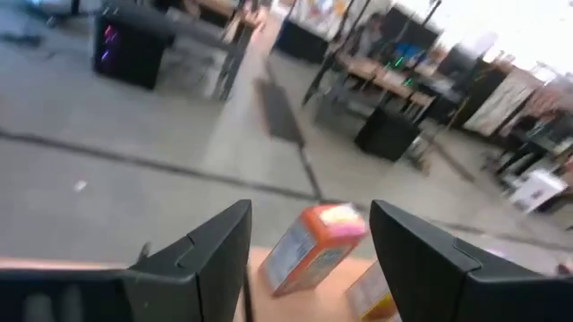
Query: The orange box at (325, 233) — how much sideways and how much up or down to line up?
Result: 26mm to the right; 108mm down
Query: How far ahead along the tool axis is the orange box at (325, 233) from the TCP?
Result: approximately 149mm
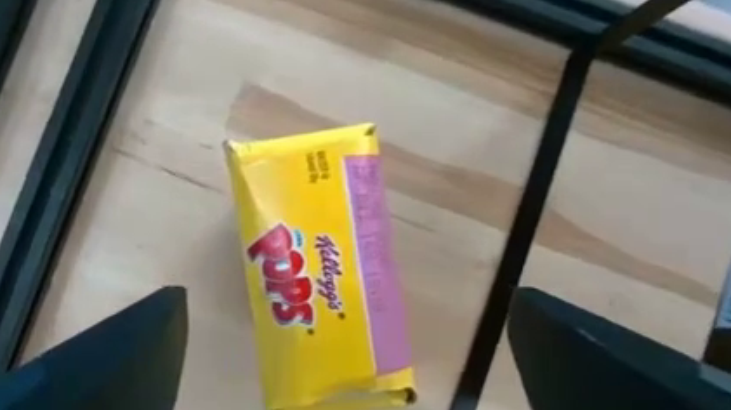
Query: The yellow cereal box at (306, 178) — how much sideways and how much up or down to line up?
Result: 10mm to the left; 15mm up
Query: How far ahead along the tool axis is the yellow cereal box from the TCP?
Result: approximately 43mm
